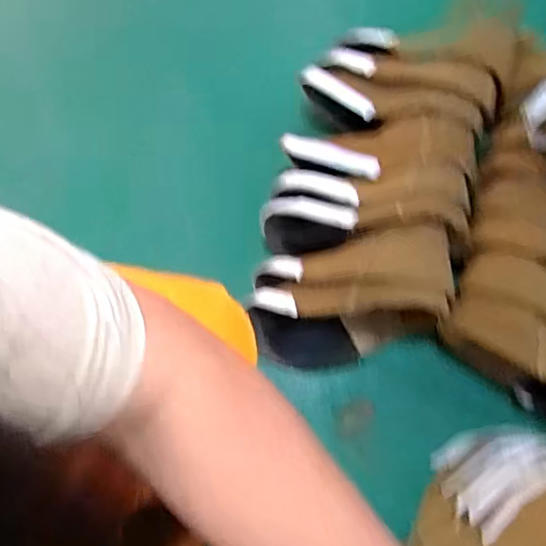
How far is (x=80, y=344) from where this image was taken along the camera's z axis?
20.8cm

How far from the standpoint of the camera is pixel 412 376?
0.687 m

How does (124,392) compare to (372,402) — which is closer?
(124,392)

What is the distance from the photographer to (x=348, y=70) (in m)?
0.741

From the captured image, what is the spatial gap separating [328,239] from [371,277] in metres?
0.082

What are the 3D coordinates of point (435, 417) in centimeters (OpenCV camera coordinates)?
(19.9, 17.7, 66.9)

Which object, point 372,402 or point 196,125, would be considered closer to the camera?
point 372,402

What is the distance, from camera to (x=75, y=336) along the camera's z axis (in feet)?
0.680

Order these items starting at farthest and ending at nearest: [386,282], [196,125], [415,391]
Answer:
[196,125], [415,391], [386,282]

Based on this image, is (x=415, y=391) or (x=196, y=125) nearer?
(x=415, y=391)

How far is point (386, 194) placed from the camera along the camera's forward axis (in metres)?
0.638

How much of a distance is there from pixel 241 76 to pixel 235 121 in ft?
0.354

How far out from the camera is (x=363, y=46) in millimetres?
752

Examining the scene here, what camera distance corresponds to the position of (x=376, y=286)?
0.613 meters

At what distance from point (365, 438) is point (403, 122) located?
1.338 ft

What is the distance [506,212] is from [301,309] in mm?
268

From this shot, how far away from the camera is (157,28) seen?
1.252 metres

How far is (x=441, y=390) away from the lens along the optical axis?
26.73 inches

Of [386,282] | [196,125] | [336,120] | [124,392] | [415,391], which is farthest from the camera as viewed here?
[196,125]

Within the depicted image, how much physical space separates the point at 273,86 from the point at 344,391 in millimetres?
900

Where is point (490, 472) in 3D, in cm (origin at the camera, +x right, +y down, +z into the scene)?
(22.8, 21.0, 57.7)

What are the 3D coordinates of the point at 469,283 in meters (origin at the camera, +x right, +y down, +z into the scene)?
(0.231, 0.012, 0.642)

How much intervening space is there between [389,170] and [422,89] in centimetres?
14.5
